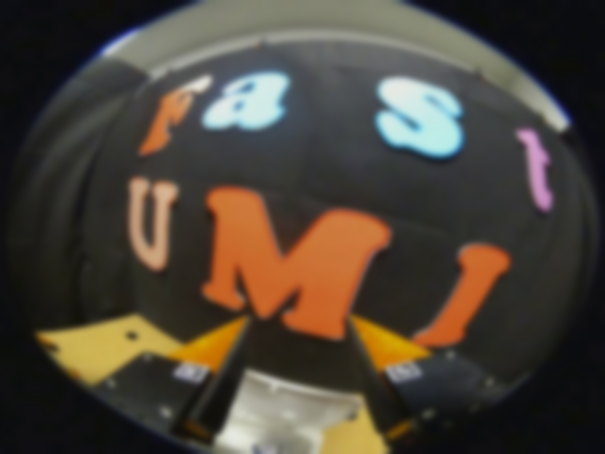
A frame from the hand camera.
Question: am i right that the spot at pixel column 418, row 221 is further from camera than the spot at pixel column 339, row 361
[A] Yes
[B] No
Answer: B

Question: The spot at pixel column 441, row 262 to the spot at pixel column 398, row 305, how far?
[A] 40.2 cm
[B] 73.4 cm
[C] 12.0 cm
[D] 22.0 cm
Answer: C

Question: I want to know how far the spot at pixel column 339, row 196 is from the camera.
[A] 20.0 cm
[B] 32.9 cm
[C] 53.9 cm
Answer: B

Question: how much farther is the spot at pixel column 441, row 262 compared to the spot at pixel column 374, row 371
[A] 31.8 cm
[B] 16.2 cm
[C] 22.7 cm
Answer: C

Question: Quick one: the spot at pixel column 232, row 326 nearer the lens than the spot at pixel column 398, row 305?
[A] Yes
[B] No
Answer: A

